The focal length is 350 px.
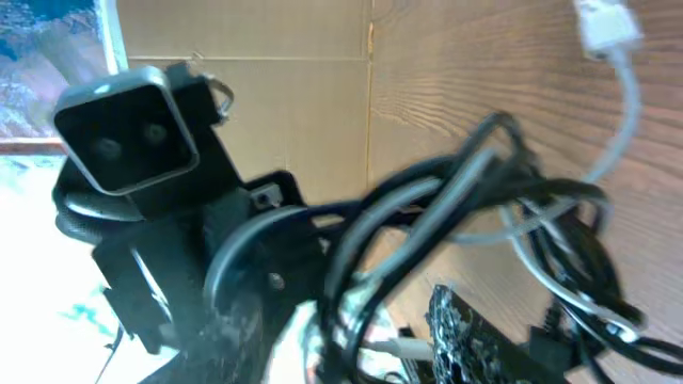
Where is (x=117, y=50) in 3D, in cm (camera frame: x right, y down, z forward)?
(-49.1, -31.2, 76.4)

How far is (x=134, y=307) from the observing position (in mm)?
160

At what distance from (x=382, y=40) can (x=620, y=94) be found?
607mm

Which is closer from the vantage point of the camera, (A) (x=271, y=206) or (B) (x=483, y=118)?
(A) (x=271, y=206)

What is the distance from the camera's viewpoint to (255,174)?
2.990 ft

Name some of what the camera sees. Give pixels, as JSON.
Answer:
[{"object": "white cable", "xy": [629, 105]}]

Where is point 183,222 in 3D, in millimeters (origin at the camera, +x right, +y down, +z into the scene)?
(-66, 14, 146)

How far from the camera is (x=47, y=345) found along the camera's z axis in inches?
37.74

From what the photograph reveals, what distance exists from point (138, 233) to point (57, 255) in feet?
3.328

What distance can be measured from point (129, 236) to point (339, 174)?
810 mm

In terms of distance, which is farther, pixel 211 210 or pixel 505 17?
pixel 505 17

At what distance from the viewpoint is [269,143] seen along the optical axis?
89.0cm

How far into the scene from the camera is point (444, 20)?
47.8 centimetres

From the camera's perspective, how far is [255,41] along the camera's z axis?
80.7 cm

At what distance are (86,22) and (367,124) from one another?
0.674 meters

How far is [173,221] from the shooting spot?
0.147 m

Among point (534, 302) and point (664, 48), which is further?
point (534, 302)

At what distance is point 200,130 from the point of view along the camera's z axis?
0.497 ft
